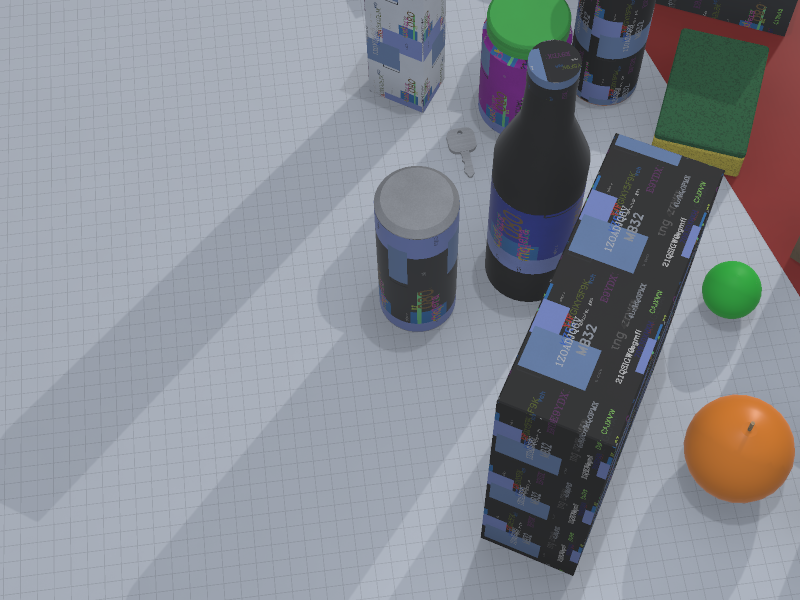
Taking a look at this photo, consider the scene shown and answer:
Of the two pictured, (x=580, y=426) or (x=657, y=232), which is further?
(x=657, y=232)

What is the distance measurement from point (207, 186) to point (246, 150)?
4.2cm

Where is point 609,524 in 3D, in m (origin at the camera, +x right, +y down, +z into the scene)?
(0.134, 0.144, 0.870)

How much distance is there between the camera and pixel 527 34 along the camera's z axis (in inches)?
36.24

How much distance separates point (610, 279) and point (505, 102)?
297 mm

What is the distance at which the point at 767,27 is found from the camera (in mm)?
1049

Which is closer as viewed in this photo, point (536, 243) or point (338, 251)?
point (536, 243)

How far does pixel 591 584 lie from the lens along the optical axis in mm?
852

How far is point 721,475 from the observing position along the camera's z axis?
83.4 centimetres

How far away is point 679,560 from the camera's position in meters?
0.86

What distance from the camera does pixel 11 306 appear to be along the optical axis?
0.95 meters

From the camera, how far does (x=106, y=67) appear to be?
1.05 metres

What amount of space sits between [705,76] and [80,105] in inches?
18.49

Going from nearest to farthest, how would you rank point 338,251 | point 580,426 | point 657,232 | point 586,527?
point 580,426 → point 657,232 → point 586,527 → point 338,251

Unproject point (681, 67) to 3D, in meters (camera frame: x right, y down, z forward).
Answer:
(0.208, -0.172, 1.002)

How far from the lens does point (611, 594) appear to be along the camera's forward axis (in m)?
0.85

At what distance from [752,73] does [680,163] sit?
0.965 feet
